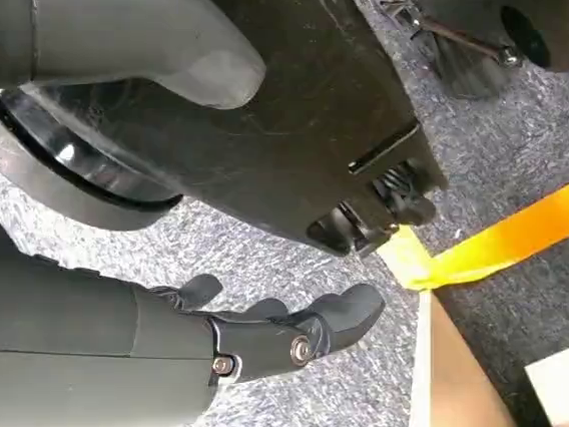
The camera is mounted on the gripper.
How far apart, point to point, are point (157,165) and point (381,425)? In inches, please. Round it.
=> about 18 in
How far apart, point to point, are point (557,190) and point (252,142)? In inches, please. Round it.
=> about 15 in
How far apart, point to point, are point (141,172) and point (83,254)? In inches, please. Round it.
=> about 19 in
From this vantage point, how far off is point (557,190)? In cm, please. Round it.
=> about 41 cm
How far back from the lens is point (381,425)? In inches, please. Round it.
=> about 19 in
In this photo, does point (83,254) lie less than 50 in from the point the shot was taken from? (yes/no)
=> yes
